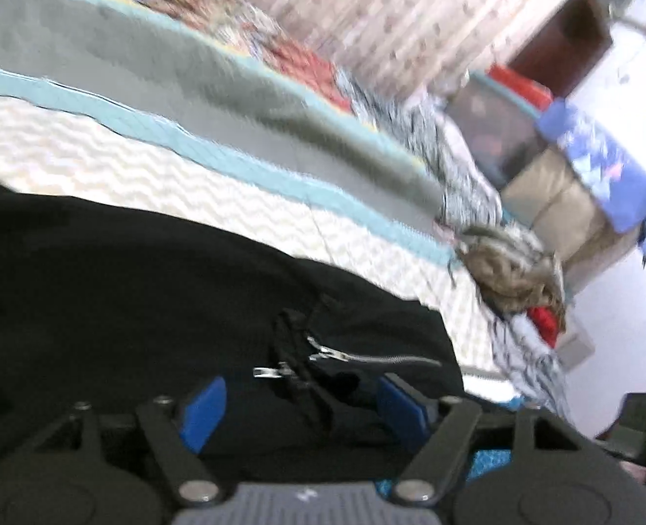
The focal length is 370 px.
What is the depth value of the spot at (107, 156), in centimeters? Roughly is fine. Roughly 34 centimeters.
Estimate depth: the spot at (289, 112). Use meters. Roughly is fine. Roughly 0.68 meters.
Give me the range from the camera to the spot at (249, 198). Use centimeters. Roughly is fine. Roughly 47 centimeters.
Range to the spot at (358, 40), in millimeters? Roughly 1305 millimeters.
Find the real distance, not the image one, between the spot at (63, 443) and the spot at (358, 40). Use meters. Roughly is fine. Roughly 1.59 meters.
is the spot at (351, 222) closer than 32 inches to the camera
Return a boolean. True
